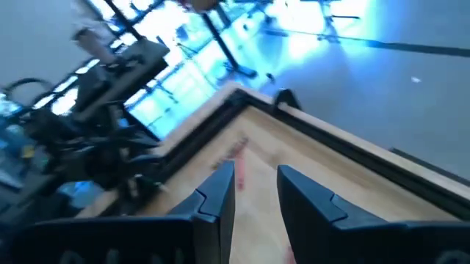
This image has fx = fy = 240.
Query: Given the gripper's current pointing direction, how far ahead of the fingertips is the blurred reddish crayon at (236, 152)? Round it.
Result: 40 cm
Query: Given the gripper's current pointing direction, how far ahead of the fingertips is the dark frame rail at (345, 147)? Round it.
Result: 28 cm
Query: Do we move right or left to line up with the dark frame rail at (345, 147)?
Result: right
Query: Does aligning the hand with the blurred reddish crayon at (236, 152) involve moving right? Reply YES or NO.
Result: NO
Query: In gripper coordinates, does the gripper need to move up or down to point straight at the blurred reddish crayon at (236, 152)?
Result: down
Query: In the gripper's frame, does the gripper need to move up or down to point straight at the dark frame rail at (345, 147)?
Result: down
